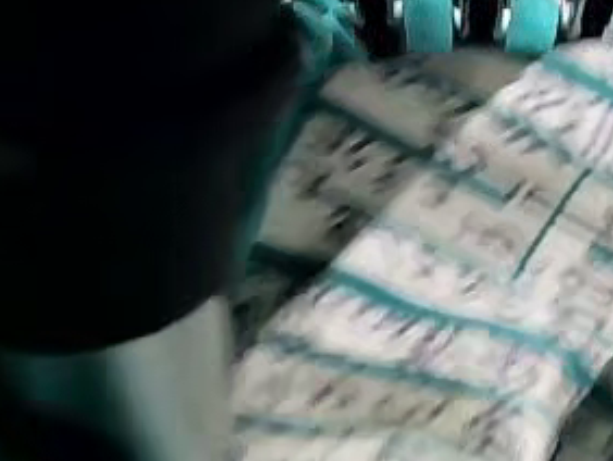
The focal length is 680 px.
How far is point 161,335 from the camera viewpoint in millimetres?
73

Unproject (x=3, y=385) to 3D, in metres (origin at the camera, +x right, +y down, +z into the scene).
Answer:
(-0.032, 0.017, 0.081)

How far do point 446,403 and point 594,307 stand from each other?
0.117 ft

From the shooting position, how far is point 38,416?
0.270 feet

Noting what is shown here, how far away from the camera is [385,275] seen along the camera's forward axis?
0.119 m

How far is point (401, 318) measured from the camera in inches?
4.52

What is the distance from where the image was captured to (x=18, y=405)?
83 mm

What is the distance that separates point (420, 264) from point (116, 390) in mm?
60

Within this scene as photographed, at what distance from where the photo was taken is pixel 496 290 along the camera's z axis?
0.388 feet

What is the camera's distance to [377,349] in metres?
0.111

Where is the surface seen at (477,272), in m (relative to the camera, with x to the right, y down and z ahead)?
(0.030, 0.008, 0.119)

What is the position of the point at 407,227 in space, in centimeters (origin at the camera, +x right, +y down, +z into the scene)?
(1.8, -0.1, 12.3)

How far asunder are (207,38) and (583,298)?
0.290 feet

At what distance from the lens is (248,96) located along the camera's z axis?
0.064m

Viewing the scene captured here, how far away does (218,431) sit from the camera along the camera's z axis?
9.1 cm

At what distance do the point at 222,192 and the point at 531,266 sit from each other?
7.2 centimetres
